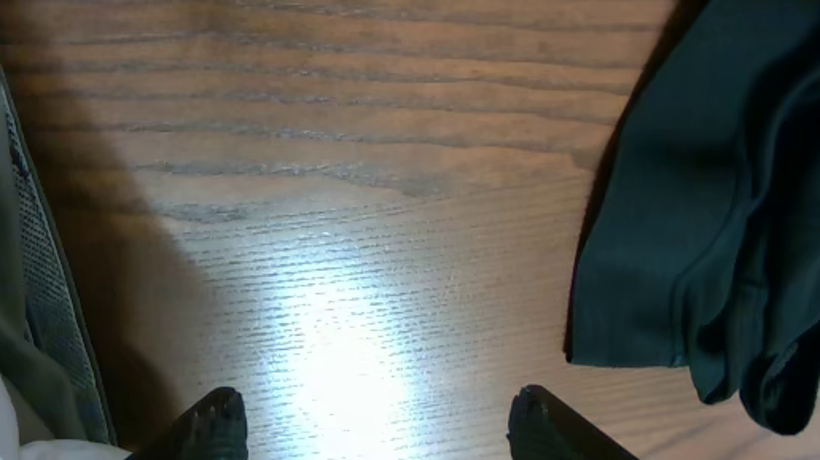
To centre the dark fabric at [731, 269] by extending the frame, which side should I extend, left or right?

right

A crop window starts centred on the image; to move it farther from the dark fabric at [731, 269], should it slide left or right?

left

